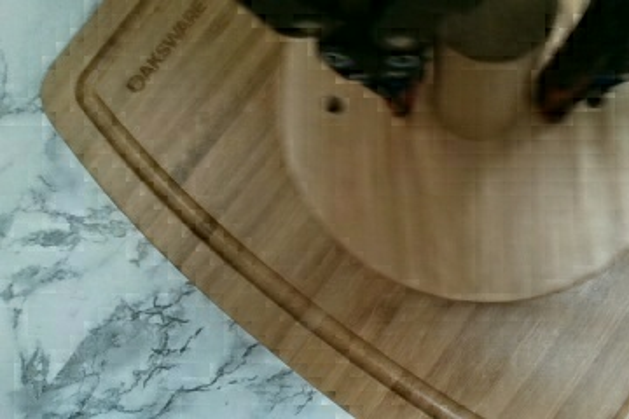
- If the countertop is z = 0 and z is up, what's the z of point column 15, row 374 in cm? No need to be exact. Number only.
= 0
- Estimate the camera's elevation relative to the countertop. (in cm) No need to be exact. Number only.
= 23
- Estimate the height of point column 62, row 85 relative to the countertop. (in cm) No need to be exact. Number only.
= 2
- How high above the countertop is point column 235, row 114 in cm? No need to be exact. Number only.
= 2
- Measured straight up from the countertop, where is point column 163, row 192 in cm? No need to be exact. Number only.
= 2
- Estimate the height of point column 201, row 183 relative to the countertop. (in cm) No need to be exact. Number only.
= 2
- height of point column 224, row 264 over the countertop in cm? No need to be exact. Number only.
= 2
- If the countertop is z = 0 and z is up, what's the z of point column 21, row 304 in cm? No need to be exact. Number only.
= 0
